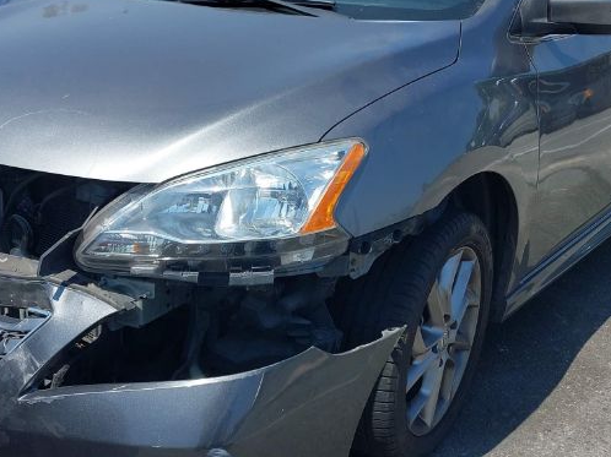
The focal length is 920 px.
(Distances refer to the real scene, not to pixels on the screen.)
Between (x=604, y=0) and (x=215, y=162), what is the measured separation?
156 cm

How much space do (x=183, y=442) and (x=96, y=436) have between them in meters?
0.19

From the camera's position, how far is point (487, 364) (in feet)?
11.5

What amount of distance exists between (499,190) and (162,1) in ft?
4.28

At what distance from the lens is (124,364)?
217 cm

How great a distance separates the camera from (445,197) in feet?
8.33

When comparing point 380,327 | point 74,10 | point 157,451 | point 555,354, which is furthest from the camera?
point 555,354

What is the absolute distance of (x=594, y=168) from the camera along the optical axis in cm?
349

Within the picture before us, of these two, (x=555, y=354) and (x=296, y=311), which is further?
(x=555, y=354)

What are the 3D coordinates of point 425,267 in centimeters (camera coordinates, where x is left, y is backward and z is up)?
(-32, -247, -10)

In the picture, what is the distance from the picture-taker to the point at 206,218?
206 cm

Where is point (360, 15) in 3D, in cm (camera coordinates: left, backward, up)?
(-18, -294, 69)

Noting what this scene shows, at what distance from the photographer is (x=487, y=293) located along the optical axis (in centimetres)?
297

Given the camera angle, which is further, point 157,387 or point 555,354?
point 555,354

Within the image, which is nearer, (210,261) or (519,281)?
(210,261)

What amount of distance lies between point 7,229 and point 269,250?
79 centimetres

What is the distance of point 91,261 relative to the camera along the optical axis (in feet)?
6.72

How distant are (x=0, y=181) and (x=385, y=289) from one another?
42.0 inches

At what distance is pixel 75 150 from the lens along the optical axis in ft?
6.96

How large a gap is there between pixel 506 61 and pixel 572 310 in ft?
5.16

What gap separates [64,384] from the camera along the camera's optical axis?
206 cm

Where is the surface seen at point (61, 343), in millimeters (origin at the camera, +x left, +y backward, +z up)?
(535, -2008, -253)

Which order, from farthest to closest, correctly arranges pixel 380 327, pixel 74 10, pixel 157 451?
pixel 74 10, pixel 380 327, pixel 157 451
